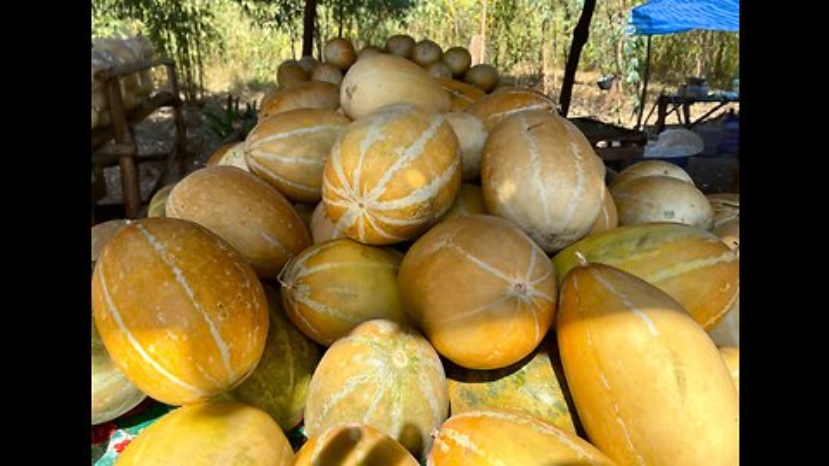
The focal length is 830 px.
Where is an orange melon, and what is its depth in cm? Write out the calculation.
Position in the image: (178, 309)
Edges: (123, 228), (232, 387)
Apparent size = √((232 − 123)² + (387 − 228)²) = 193 px
Real size ≈ 25.4 cm
Distance from the camera = focal length × real size / apparent size = 830 × 25.4 / 193 = 109.2 cm
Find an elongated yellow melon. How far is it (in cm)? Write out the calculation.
Position in the image: (667, 264)
Edges: (567, 247), (738, 283)
Apparent size = √((738 − 567)² + (283 − 247)²) = 175 px
Real size ≈ 25.9 cm
Distance from the camera = focal length × real size / apparent size = 830 × 25.9 / 175 = 122.8 cm
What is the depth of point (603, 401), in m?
1.05
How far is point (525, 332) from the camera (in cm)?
114.0
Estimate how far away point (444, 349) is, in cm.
117.7
